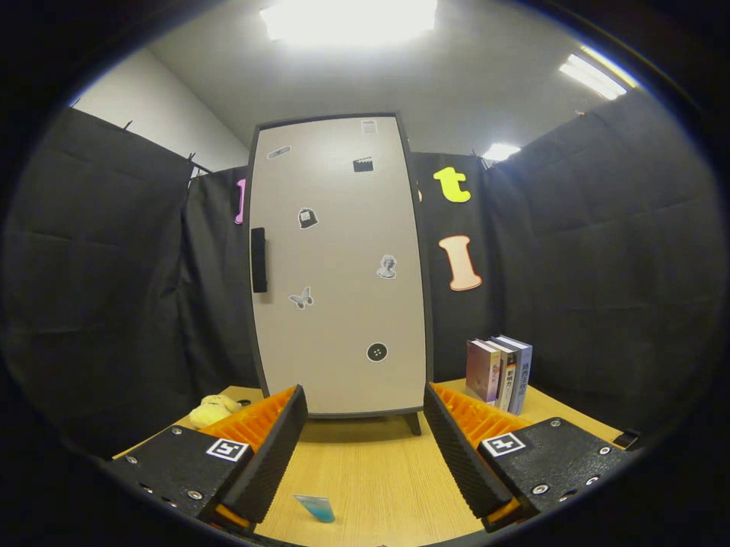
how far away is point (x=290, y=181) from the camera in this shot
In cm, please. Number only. 48
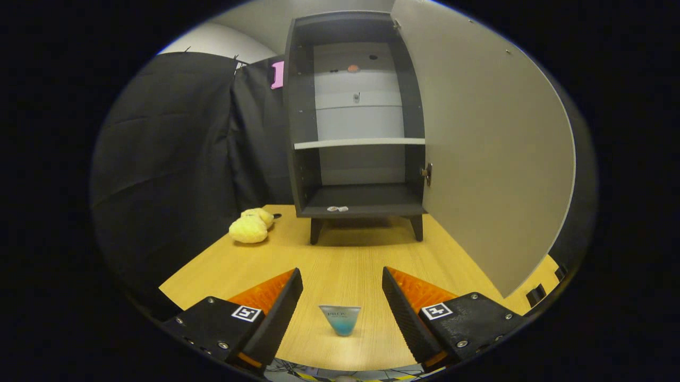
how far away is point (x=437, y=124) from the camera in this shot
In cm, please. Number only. 33
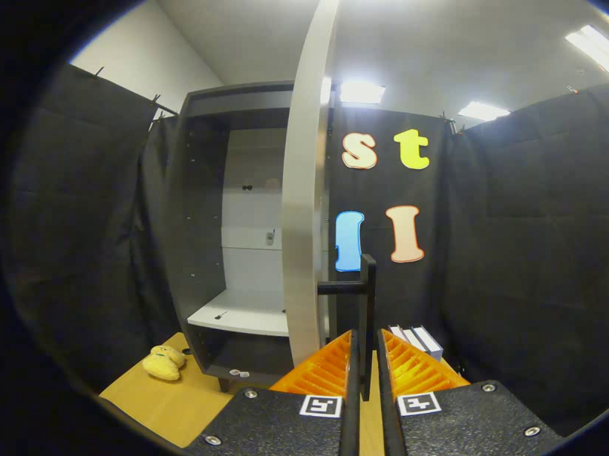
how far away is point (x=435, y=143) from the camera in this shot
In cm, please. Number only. 112
